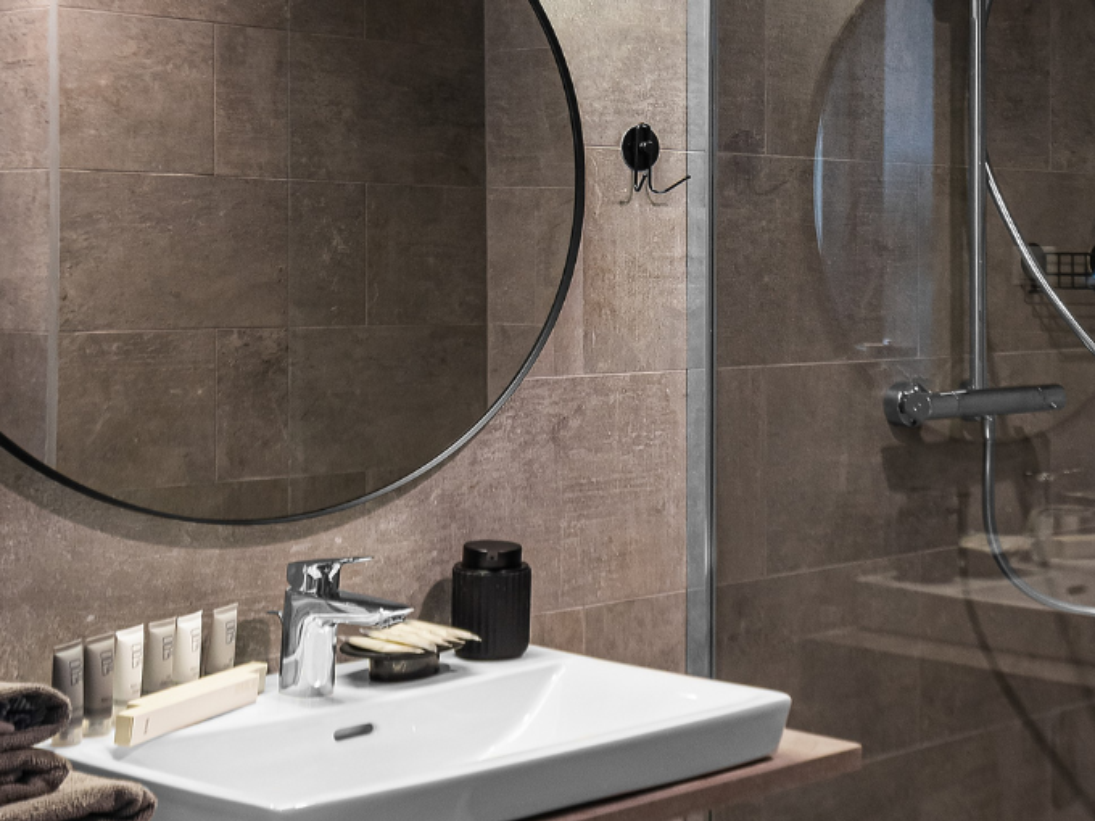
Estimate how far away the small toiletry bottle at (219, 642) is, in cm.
149.0
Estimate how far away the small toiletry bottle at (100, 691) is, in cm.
131.7
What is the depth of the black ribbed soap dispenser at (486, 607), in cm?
168.7
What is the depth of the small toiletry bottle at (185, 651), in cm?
142.9
